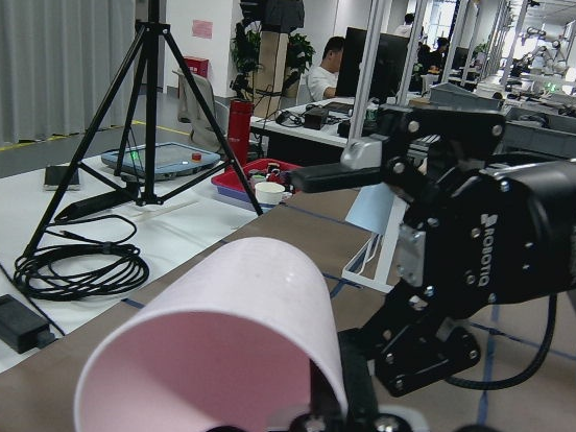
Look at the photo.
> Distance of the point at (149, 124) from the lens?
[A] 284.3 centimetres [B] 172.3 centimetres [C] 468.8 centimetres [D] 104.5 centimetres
D
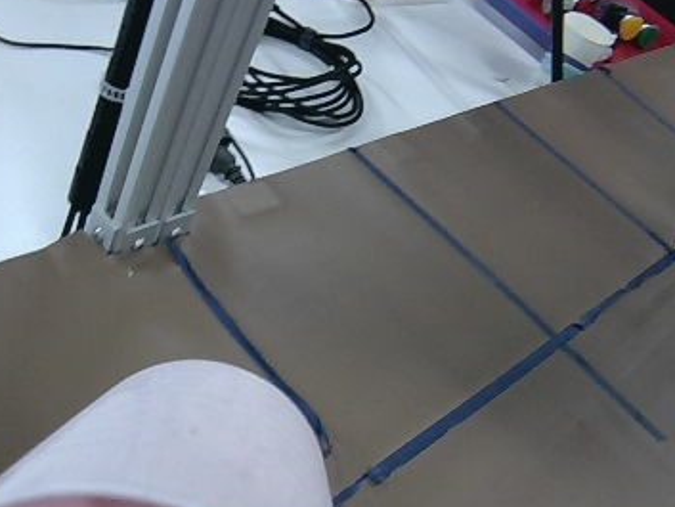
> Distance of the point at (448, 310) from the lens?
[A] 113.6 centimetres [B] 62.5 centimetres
B
